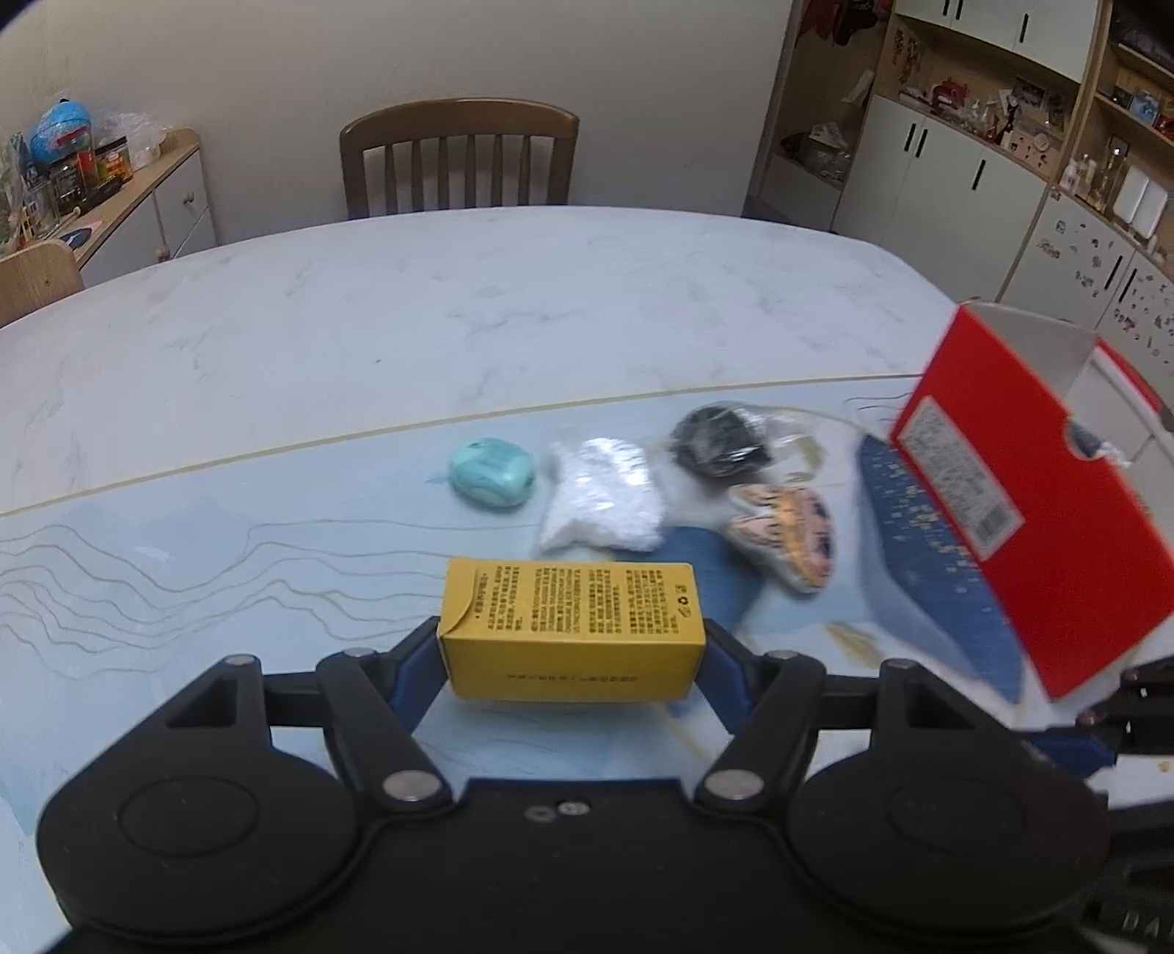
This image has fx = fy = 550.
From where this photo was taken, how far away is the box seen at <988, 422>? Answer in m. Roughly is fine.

Approximately 0.24 meters

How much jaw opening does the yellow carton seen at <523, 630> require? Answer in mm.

Approximately 39 millimeters

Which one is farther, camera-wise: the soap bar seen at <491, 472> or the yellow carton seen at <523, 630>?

The soap bar

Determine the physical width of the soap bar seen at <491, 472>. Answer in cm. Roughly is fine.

Approximately 4 centimeters

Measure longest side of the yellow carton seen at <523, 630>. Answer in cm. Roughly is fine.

Approximately 7 centimeters

